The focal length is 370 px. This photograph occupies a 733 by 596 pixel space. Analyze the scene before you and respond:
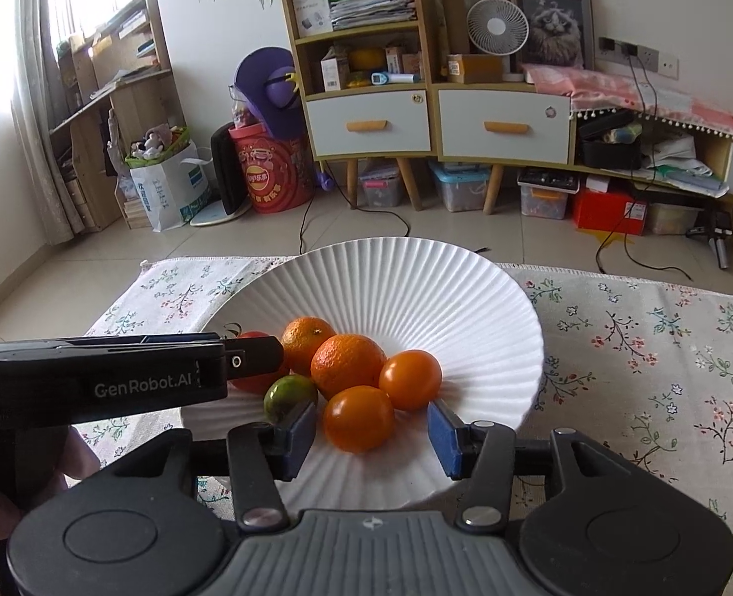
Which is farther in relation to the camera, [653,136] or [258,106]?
[258,106]

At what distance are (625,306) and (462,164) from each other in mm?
912

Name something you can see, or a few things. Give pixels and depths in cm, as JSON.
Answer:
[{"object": "orange fruit", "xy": [358, 418], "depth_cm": 15.6}, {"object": "white plate", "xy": [399, 282], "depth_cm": 26.1}]

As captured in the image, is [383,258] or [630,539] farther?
[383,258]

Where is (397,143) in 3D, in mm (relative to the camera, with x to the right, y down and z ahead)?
(88, -438, 991)

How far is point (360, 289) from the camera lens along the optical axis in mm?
266

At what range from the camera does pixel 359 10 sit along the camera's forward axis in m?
0.76

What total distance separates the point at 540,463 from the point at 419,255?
0.20 m

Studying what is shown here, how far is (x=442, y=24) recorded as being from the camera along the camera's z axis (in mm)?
832

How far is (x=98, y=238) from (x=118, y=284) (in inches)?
29.50

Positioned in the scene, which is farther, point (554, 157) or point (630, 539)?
point (554, 157)

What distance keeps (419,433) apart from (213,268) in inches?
11.88

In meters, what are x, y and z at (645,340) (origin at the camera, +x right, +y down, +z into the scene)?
(0.203, 0.028, 0.214)

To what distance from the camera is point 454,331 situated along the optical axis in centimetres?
22.0

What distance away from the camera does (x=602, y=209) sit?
0.89 meters

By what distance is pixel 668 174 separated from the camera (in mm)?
725

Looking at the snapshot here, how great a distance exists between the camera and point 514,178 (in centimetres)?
103.3

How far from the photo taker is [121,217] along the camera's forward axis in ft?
5.77
